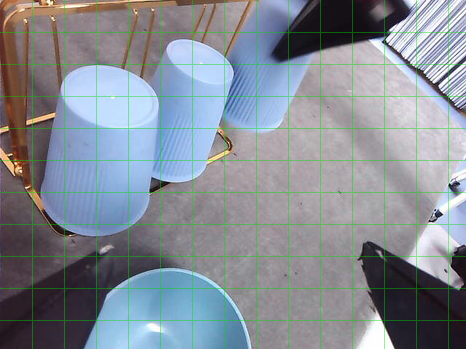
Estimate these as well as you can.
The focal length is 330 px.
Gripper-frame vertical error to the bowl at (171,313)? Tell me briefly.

Target offset 13.4 cm down.

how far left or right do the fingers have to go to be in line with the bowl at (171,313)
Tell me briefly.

5.7 cm left, roughly.

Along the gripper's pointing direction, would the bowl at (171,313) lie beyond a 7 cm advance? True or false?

True

